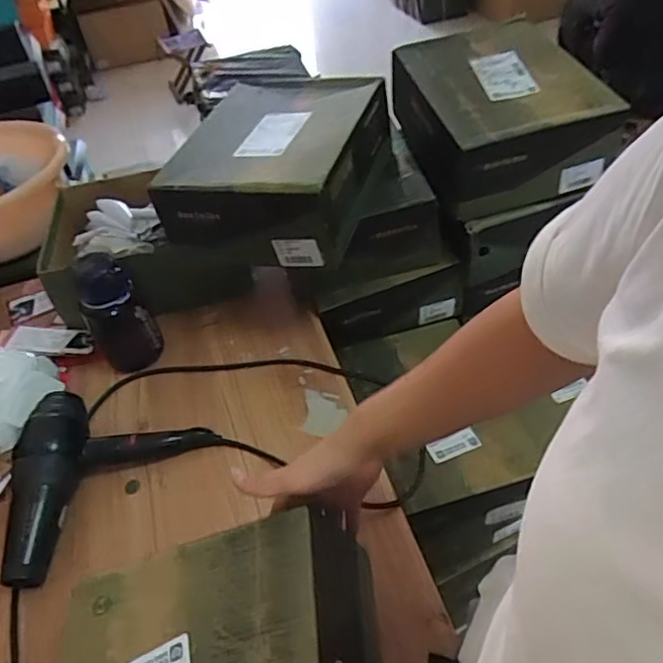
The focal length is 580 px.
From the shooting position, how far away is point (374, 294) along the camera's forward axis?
0.96 m

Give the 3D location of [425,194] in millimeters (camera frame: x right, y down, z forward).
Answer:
(143, -208, 883)

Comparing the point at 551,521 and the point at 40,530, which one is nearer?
the point at 551,521

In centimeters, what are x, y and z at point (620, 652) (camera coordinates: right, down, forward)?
(9.6, 10.7, 19.3)

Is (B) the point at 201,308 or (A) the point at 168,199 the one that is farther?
(B) the point at 201,308

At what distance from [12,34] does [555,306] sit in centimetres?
199.5

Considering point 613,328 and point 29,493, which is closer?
point 613,328

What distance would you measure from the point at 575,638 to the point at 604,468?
63mm

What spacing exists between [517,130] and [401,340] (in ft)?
1.26

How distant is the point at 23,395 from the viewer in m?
0.82

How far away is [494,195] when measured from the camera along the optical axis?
34.20 inches

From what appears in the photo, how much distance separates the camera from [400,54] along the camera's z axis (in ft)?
3.17

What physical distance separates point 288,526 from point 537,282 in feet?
0.93

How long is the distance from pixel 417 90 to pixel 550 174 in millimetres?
247

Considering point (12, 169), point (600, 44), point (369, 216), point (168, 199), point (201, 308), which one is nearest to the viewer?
point (168, 199)

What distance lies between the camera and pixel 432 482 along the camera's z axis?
80.0 centimetres

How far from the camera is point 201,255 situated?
0.83 metres

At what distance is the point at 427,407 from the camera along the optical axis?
47.5cm

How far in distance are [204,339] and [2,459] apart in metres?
0.33

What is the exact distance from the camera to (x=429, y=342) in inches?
39.48

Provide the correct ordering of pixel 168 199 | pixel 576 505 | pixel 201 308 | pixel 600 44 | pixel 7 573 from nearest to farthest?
1. pixel 576 505
2. pixel 7 573
3. pixel 168 199
4. pixel 201 308
5. pixel 600 44

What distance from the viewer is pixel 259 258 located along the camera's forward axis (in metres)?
0.82

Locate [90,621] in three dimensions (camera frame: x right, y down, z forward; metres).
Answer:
(-0.217, 0.260, 0.521)
